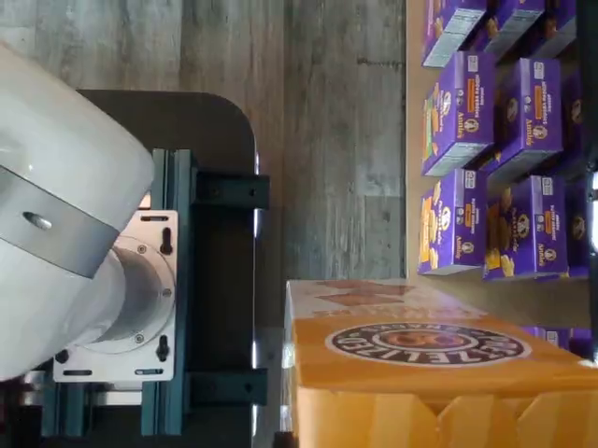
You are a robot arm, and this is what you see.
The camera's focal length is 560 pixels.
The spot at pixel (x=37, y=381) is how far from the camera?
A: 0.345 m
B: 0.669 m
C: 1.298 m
B
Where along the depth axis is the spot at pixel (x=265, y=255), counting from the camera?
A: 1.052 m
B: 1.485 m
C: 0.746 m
A
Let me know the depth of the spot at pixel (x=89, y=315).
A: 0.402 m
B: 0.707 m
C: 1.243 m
A
